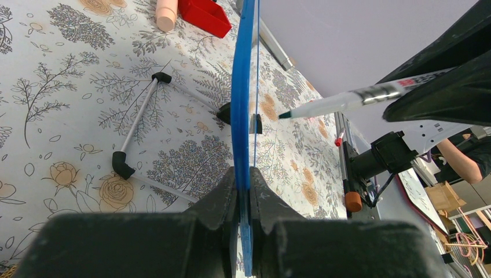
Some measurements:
The remaining forward travel before the fingers are even with the marker at (379, 92) is 21 millimetres.
In this image, the marker at (379, 92) sits on the gripper's right.
